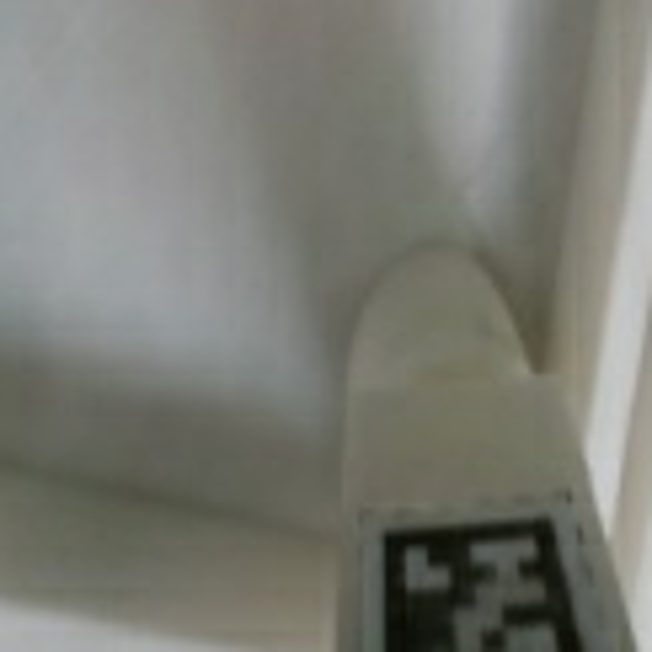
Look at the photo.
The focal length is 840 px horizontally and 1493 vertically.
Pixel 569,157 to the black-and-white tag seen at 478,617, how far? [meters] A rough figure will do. 0.07 meters.
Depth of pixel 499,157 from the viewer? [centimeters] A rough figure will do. 15 centimeters.
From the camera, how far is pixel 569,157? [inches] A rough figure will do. 6 inches.
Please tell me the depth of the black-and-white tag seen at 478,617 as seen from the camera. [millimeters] 87 millimeters.
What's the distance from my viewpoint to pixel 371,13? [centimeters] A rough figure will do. 14 centimeters.
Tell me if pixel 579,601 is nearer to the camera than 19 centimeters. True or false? True.
